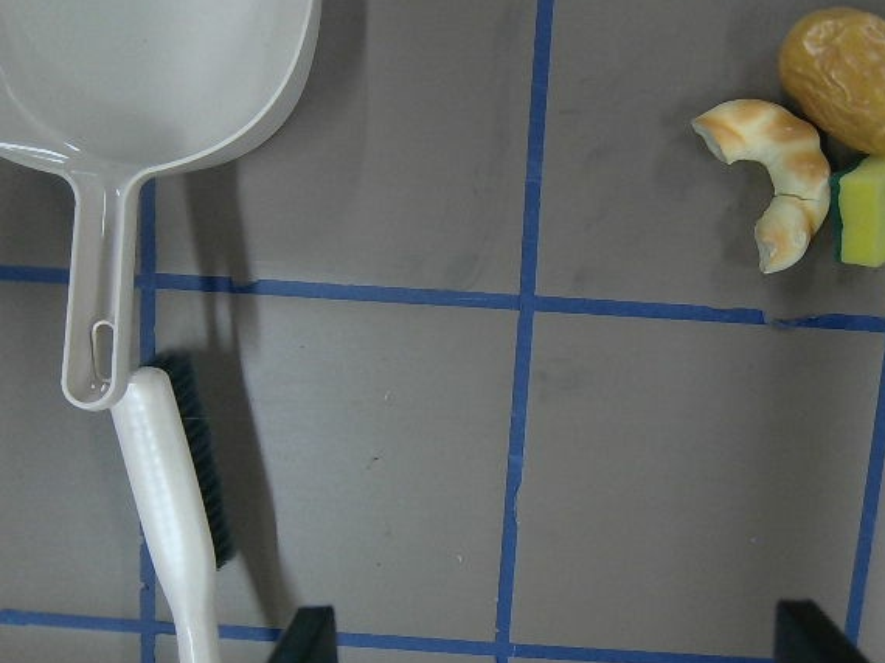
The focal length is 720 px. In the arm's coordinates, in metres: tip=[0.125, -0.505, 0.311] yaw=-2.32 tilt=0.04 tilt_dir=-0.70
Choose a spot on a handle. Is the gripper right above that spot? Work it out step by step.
Handle: pixel (101, 267)
Spot straight below the gripper: (523, 419)
Offset right in the image ~ -0.228 m
Offset up in the image ~ 0.098 m
Image right, in the arm's axes = (cos(yaw), sin(yaw)) = (cos(-2.32), sin(-2.32)) = (-0.681, -0.732)
Image up, in the arm's axes = (-sin(yaw), cos(yaw)) = (0.732, -0.681)
Move = offset right * image right + offset up * image up = -0.228 * (-0.681, -0.732) + 0.098 * (0.732, -0.681) = (0.227, 0.100) m
Target = tip + move = (0.125, -0.505) + (0.227, 0.100) = (0.352, -0.405) m
Distance to move = sqrt(0.227**2 + 0.100**2) = 0.248 m
Lined up (within 0.02 m)? 0.248 >= 0.02, so no
